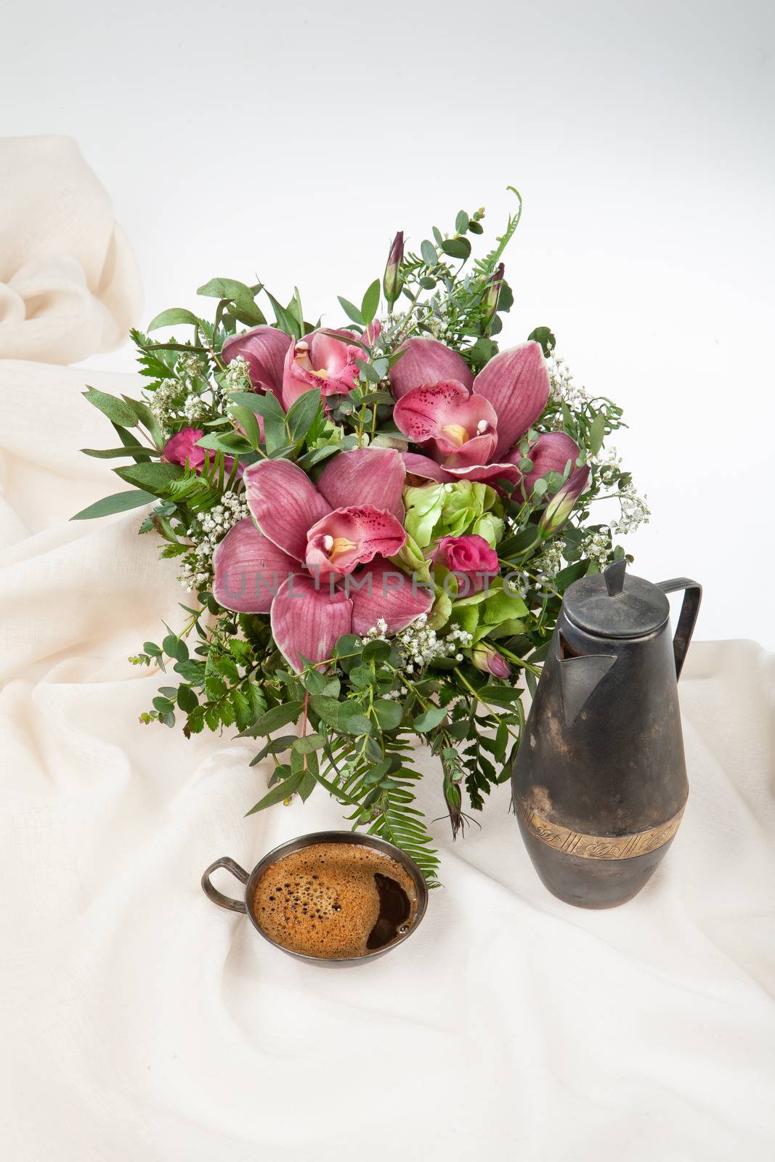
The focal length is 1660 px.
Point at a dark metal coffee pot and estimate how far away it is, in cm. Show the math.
Pixel: (606, 739)
Edge pixels: (581, 906), (623, 561)
Size in the image = sqrt((623 - 581)**2 + (906 - 561)**2) = 348 px
True size ~ 18.1 cm
Depth = focal length * true size / size in the image = 1660 * 18.1 / 348 = 86.3 cm
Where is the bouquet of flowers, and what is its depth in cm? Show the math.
Pixel: (366, 526)
Edge pixels: (366, 828), (399, 237)
Size in the image = sqrt((399 - 366)**2 + (828 - 237)**2) = 592 px
True size ~ 33.6 cm
Depth = focal length * true size / size in the image = 1660 * 33.6 / 592 = 94.2 cm
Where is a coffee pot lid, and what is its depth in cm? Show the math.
Pixel: (616, 603)
Edge pixels: (563, 598), (670, 609)
Size in the image = sqrt((670 - 563)**2 + (609 - 598)**2) = 108 px
True size ~ 5.4 cm
Depth = focal length * true size / size in the image = 1660 * 5.4 / 108 = 83.0 cm
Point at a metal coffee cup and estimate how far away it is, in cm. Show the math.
Pixel: (298, 847)
Edge pixels: (203, 882), (425, 889)
Size in the image = sqrt((425 - 203)**2 + (889 - 882)**2) = 222 px
True size ~ 12.4 cm
Depth = focal length * true size / size in the image = 1660 * 12.4 / 222 = 92.7 cm
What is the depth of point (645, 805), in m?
0.87
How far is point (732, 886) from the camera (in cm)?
95.9
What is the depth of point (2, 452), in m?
1.23
